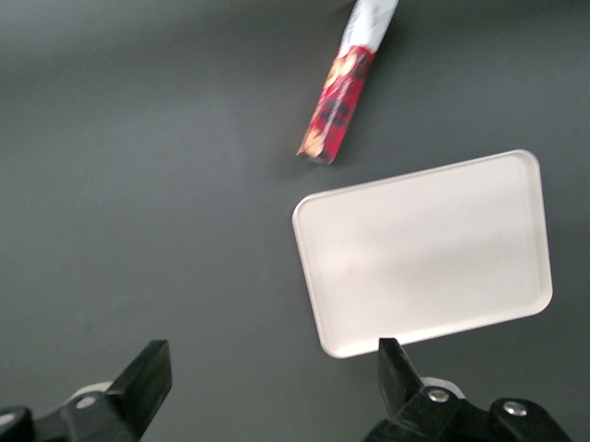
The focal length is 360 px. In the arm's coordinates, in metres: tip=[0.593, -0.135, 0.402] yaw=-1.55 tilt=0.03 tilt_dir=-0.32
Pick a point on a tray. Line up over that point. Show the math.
Tray: at (424, 253)
Going straight down, the gripper lands at: (285, 225)
Offset right in the image ≈ 0.215 m
Offset up in the image ≈ -0.047 m
Image right, in the arm's axes = (cos(yaw), sin(yaw)) = (cos(-1.55), sin(-1.55)) = (0.021, -1.000)
Image up, in the arm's axes = (-sin(yaw), cos(yaw)) = (1.000, 0.021)
Move = offset right * image right + offset up * image up = 0.215 * (0.021, -1.000) + (-0.047) * (1.000, 0.021) = (-0.042, -0.216) m
Goal = tip + move = (0.593, -0.135) + (-0.042, -0.216) = (0.551, -0.351) m
Length of the move = sqrt((-0.042)^2 + (-0.216)^2) = 0.220 m
Lined up before moving (within 0.02 m)? 0.220 >= 0.02, so no
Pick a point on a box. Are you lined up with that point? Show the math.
Box: at (348, 83)
Going straight down, the gripper lands at: (285, 225)
Offset right in the image ≈ 0.081 m
Offset up in the image ≈ 0.185 m
Image right, in the arm's axes = (cos(yaw), sin(yaw)) = (cos(-1.55), sin(-1.55)) = (0.021, -1.000)
Image up, in the arm's axes = (-sin(yaw), cos(yaw)) = (1.000, 0.021)
Move = offset right * image right + offset up * image up = 0.081 * (0.021, -1.000) + 0.185 * (1.000, 0.021) = (0.187, -0.077) m
Goal = tip + move = (0.593, -0.135) + (0.187, -0.077) = (0.780, -0.212) m
Length of the move = sqrt(0.187^2 + (-0.077)^2) = 0.202 m
Lined up (within 0.02 m)? 0.202 >= 0.02, so no
